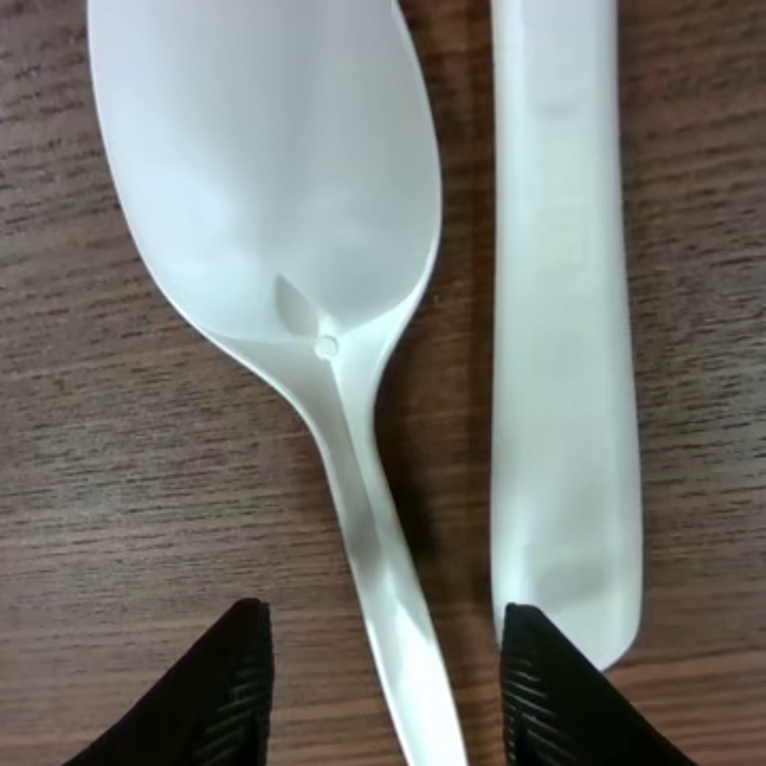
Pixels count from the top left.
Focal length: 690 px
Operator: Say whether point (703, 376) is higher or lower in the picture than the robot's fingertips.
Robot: Point (703, 376) is higher in the picture.
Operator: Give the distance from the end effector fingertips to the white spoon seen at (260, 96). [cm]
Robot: Close to 7.0 centimetres.
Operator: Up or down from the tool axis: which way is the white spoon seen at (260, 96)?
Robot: You'd move up.
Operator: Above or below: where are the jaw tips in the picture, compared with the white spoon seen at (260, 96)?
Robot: In the picture, the jaw tips are below the white spoon seen at (260, 96).
